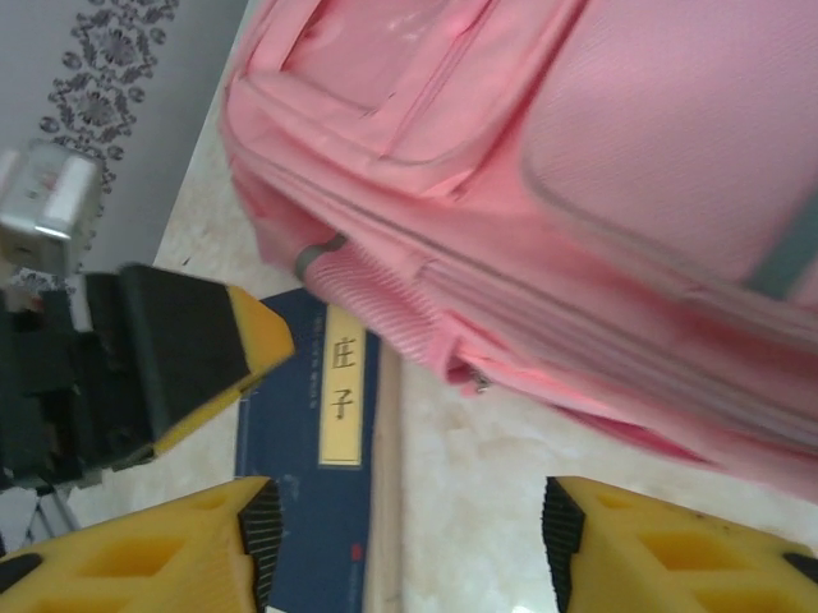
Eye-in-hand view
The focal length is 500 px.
Question: Is the statement 'the dark blue hardback book at [308, 420] is to the left of the gripper, as the camera sees it' false or true?
Answer: True

Question: Is the statement 'the dark blue hardback book at [308, 420] is to the right of the gripper, as the camera sees it' true or false?
Answer: False

Question: Which side of the pink bag at [555, 194] would you tap to send it toward the middle of the picture, left or right?
Answer: Right

Question: Should a rope on the pink bag at [555, 194] be pulled leftwards to centre it in the frame?
Answer: Yes

